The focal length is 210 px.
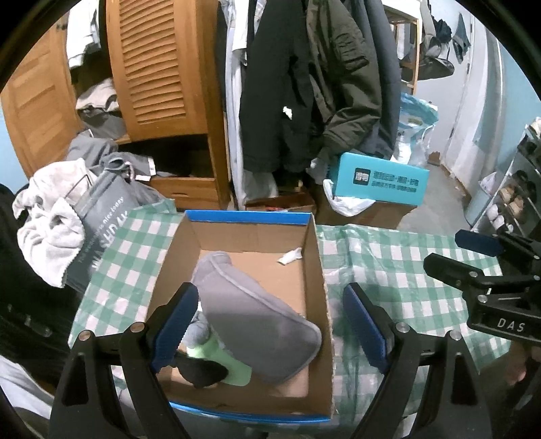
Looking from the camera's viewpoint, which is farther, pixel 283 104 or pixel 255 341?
pixel 283 104

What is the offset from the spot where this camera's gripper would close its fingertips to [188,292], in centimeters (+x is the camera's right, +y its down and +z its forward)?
(-4.4, 0.1, -2.8)

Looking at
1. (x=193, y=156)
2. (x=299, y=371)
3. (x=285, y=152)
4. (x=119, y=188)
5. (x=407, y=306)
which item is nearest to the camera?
(x=299, y=371)

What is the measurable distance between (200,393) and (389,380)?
1.023 feet

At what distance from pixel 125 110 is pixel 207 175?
21.27 inches

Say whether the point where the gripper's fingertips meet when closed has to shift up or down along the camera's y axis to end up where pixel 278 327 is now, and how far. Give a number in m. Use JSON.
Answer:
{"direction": "down", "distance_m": 0.091}

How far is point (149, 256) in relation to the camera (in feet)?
1.348

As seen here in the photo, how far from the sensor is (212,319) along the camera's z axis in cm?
25.7

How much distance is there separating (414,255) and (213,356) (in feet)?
1.544

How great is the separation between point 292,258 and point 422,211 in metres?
1.124

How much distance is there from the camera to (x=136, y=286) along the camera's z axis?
36.0cm

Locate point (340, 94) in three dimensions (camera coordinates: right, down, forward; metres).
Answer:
(0.222, -0.414, 0.520)

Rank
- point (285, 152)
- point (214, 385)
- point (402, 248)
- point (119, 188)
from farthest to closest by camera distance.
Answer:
point (285, 152), point (119, 188), point (402, 248), point (214, 385)

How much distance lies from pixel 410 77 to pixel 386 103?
370 millimetres

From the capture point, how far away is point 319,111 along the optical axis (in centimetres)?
55.8

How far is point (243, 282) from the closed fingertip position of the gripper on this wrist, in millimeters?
159

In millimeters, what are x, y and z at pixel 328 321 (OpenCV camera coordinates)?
(68, 109, 218)

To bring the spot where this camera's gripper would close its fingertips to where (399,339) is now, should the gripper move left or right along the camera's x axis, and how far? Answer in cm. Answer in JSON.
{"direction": "right", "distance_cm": 5.2}

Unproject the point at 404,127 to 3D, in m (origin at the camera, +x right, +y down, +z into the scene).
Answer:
(0.425, -0.316, 0.496)

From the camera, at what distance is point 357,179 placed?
22.30 inches

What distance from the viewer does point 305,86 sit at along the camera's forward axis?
1.608ft

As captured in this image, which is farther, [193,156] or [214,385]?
[193,156]

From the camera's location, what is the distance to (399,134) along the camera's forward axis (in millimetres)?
527

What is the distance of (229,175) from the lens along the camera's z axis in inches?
35.31

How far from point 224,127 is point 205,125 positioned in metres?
0.137

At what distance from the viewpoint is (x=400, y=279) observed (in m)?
0.367
